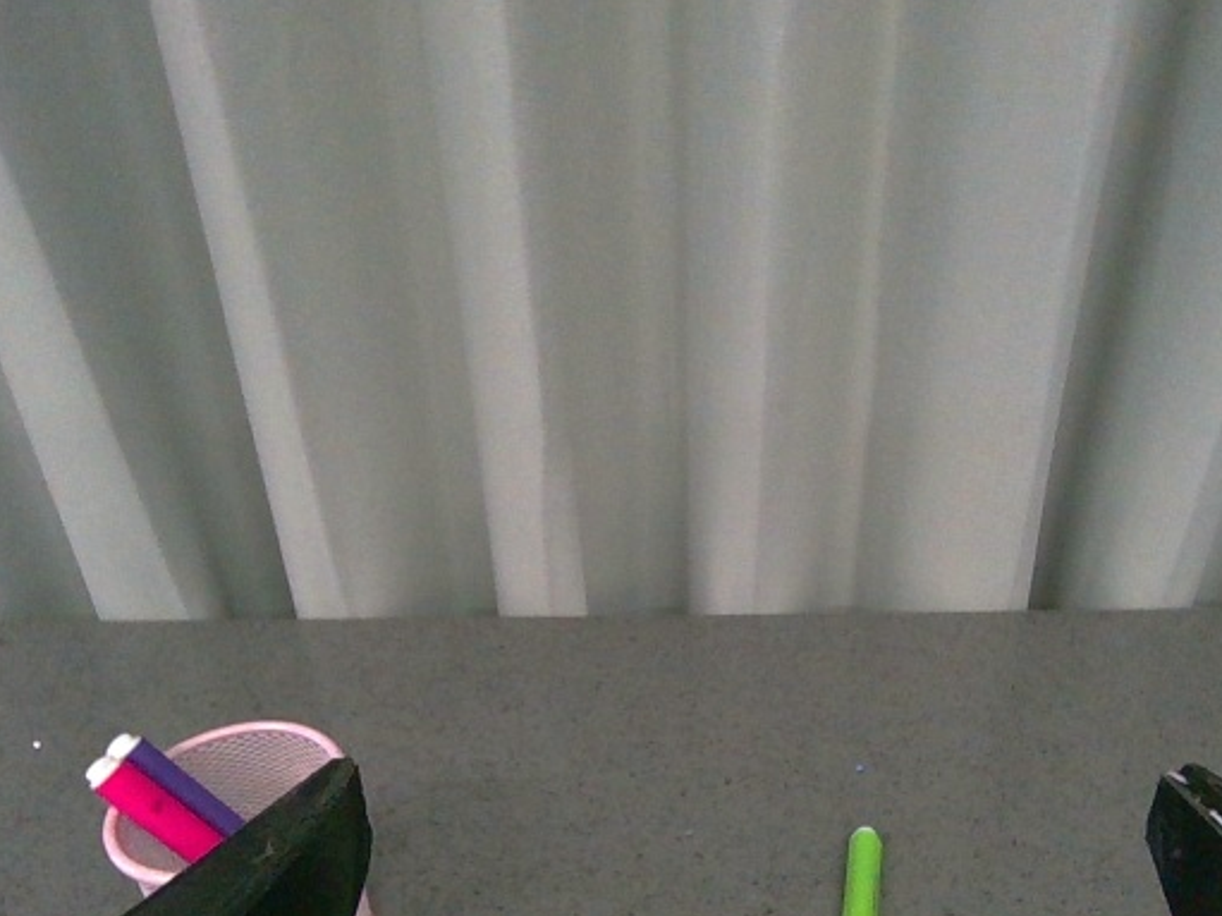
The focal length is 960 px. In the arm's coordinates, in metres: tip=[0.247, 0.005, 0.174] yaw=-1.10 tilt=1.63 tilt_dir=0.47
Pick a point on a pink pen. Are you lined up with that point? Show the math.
Pink pen: pixel (135, 795)
Where the gripper would land if lowered straight down: below the picture
Error right in the picture ≈ -0.216 m
Error up in the picture ≈ 0.204 m
Picture right, in the arm's axes = (cos(yaw), sin(yaw)) = (cos(-1.10), sin(-1.10)) = (0.454, -0.891)
Picture up, in the arm's axes = (-sin(yaw), cos(yaw)) = (0.891, 0.454)
Move = error right × picture right + error up × picture up = -0.216 × (0.454, -0.891) + 0.204 × (0.891, 0.454) = (0.084, 0.285) m
New position = tip + move = (0.247, 0.005) + (0.084, 0.285) = (0.331, 0.290) m
Length of the move = √(0.084² + 0.285²) = 0.297 m
Lined up (within 0.02 m)? 0.297 ≥ 0.02, so no
